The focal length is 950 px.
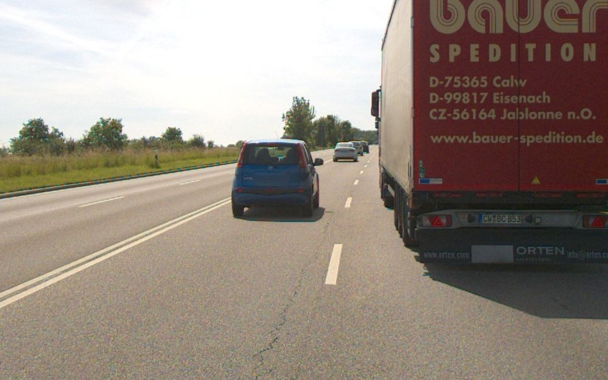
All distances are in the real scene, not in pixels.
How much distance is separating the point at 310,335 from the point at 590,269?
518cm

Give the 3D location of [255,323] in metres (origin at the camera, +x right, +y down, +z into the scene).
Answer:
(-0.42, 1.09, 8.23)

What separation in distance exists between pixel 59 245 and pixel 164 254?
221 centimetres

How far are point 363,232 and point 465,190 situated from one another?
5368 millimetres

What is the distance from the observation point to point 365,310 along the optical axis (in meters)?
8.81

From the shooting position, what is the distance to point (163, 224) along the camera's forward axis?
17.7 meters

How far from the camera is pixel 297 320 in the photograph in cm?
834

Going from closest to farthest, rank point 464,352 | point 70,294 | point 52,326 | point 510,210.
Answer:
point 464,352 < point 52,326 < point 70,294 < point 510,210

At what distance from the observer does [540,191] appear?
36.1 feet

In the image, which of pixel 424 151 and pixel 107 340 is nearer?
pixel 107 340

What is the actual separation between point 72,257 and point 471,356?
7286mm

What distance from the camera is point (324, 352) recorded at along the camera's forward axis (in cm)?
710

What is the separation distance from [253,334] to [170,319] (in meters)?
1.05

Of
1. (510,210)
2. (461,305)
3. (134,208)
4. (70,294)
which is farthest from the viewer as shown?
(134,208)

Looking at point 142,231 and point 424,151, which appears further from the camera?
point 142,231

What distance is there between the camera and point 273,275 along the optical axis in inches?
440

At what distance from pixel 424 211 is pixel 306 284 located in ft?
8.25

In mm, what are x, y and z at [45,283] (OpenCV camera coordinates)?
(-2823, 975, 10399)

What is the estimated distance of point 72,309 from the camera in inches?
347

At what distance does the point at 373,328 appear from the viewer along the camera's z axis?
26.0 ft

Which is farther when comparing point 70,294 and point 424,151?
point 424,151

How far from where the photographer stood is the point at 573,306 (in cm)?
907

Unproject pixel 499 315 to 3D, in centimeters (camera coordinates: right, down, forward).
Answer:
(175, 107, 862)
